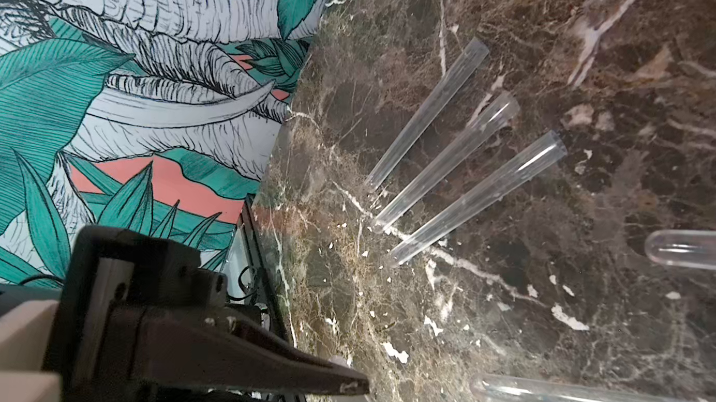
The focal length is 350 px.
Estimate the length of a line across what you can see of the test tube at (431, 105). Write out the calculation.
Actual span ≈ 14.9 cm
Endpoints: (367, 183), (483, 43)
Span in pixels = sqrt((483 - 367)^2 + (183 - 43)^2) = 182 px
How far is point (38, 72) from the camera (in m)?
0.49
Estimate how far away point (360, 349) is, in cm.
31.0
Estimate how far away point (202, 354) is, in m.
0.11
